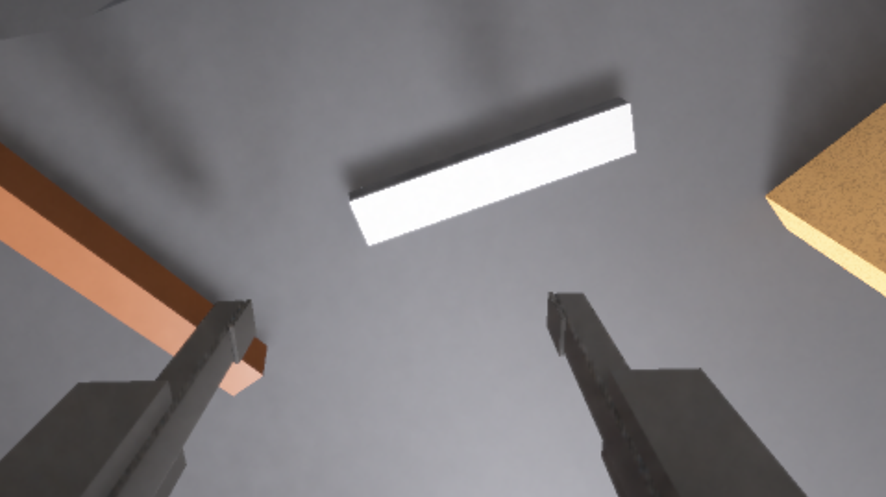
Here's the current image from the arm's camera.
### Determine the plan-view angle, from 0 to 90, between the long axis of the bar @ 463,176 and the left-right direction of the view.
16 deg

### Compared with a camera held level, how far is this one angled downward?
55 deg

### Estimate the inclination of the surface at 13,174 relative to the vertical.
0 deg

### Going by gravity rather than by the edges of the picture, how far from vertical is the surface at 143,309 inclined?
90 deg

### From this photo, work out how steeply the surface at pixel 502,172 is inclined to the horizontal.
0 deg

